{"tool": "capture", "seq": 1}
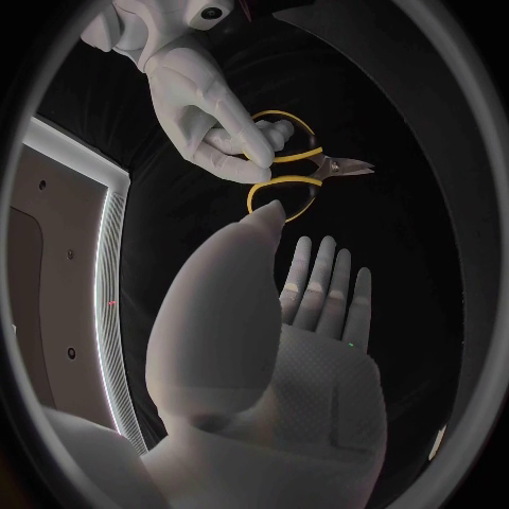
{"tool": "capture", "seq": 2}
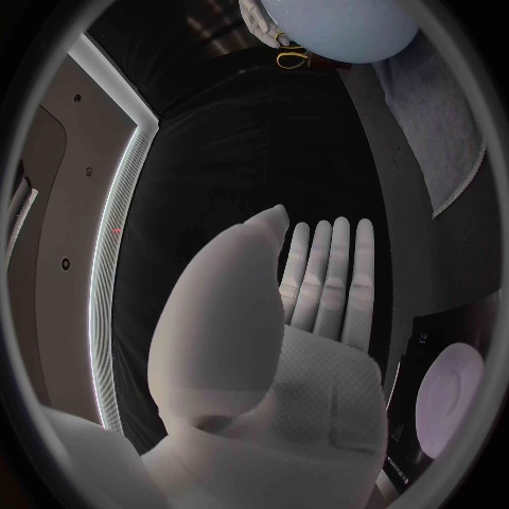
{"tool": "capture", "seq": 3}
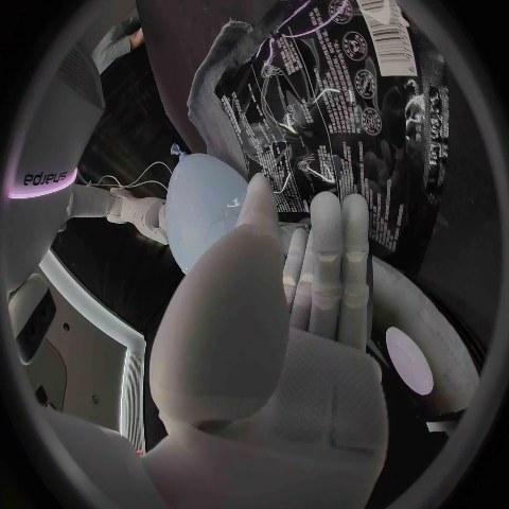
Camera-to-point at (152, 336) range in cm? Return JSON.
{"estimate_cm": 121.2}
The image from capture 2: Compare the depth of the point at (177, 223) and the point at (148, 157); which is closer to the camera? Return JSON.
{"estimate": "point at (177, 223)"}
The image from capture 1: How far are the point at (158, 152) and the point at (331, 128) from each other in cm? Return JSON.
{"estimate_cm": 114.3}
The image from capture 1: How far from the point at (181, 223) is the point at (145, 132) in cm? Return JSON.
{"estimate_cm": 92.8}
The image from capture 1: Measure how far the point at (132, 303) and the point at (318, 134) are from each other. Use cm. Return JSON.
{"estimate_cm": 125.2}
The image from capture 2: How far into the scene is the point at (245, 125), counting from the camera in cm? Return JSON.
{"estimate_cm": 70.8}
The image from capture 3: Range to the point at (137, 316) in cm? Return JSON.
{"estimate_cm": 118.9}
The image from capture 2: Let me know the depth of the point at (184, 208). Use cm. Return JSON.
{"estimate_cm": 71.5}
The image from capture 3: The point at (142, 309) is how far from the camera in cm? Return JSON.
{"estimate_cm": 120.5}
